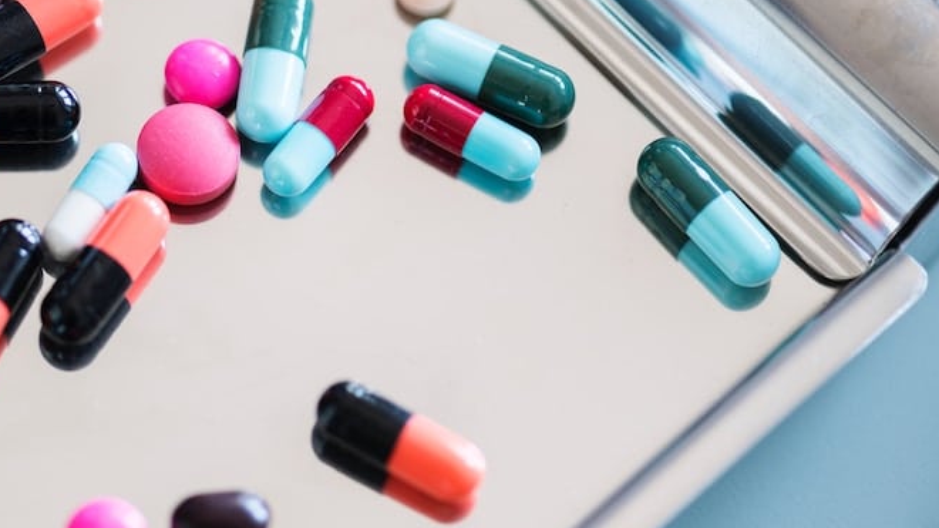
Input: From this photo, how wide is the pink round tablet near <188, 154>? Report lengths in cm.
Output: 1.1
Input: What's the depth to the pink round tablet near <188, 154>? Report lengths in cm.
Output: 22.3
